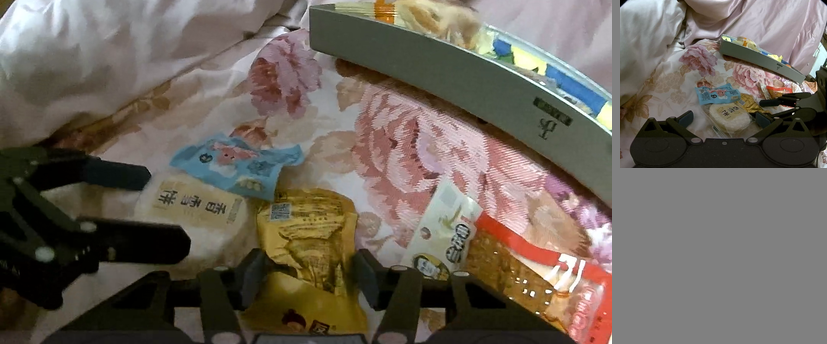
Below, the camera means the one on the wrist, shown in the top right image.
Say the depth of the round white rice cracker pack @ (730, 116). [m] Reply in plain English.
It's 0.150 m away.

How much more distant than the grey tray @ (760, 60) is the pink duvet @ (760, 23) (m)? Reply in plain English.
Estimated 0.204 m.

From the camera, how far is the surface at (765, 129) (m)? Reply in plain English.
It's about 0.069 m away.

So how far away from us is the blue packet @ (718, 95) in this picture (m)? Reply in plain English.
Approximately 0.181 m.

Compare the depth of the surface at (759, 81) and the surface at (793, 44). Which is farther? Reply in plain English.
The surface at (793, 44) is further away.

